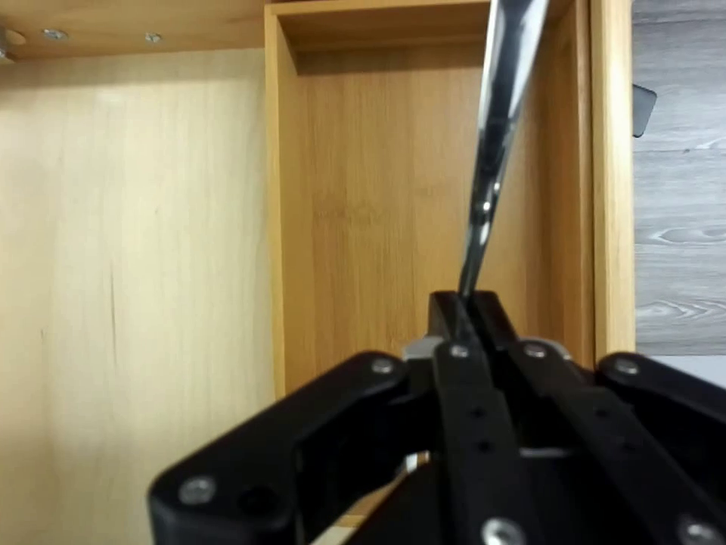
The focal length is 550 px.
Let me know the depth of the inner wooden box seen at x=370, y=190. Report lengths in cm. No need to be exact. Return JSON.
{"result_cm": 32}
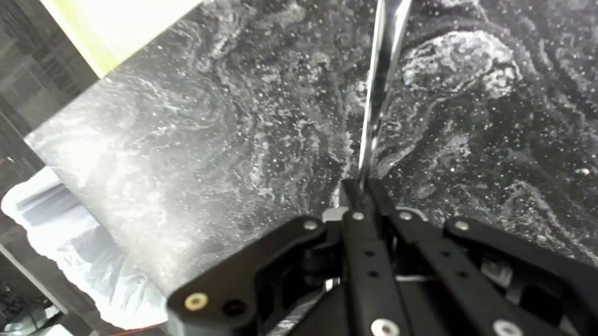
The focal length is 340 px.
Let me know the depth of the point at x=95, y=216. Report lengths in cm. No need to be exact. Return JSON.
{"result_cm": 36}
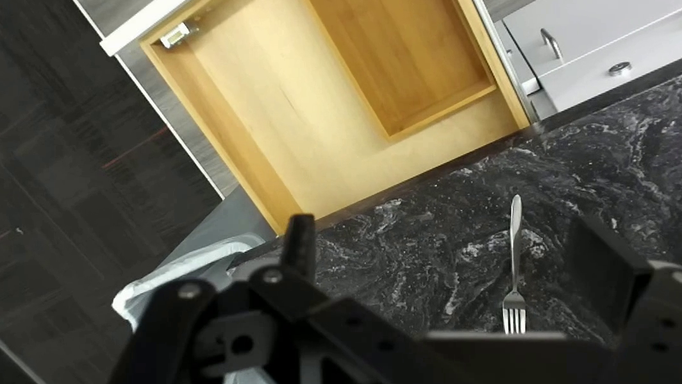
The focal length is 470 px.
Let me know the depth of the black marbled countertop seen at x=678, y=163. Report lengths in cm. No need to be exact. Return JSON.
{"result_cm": 46}
